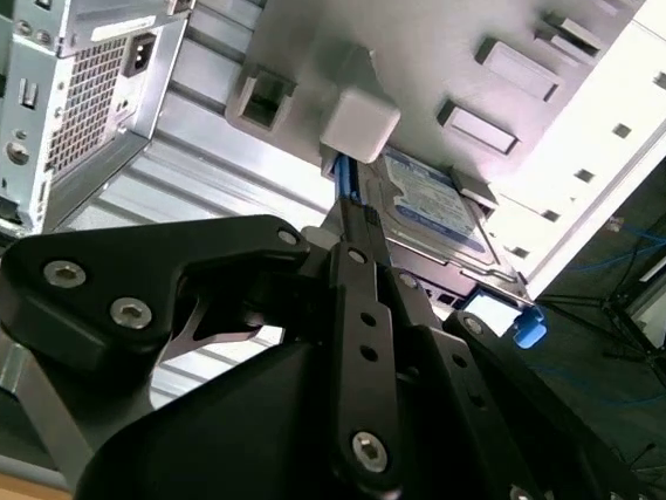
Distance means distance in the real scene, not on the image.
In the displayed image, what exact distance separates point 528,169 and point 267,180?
20.5cm

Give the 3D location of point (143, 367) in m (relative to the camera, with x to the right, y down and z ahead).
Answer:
(-0.030, 0.019, 0.072)

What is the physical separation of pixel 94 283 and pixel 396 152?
0.945 ft

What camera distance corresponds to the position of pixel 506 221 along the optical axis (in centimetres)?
38.9

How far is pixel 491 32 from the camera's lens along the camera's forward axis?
0.308 meters

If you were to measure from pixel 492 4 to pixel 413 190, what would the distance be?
13.3 centimetres

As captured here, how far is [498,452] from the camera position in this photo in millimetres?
74

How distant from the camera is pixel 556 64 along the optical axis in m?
0.316

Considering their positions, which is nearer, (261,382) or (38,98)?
(261,382)

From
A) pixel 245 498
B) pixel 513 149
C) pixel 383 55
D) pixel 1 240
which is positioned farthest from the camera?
pixel 513 149

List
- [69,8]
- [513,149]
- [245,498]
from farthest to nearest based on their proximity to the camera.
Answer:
[513,149]
[69,8]
[245,498]

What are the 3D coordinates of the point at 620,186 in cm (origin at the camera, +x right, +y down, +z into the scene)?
(22.8, -5.0, 37.1)

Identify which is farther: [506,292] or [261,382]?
[506,292]

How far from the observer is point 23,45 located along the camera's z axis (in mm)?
159

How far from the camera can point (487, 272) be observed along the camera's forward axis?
9.46 inches

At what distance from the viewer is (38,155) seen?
0.591 feet

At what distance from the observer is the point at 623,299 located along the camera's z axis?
1.322m

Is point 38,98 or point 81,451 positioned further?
point 38,98

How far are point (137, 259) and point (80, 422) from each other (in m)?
0.030

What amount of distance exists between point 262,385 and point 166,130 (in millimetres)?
319

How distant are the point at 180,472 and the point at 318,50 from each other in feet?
1.006

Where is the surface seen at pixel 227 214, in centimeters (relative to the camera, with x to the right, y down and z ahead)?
(-8.8, -2.9, 38.7)

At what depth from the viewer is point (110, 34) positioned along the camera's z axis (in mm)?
194
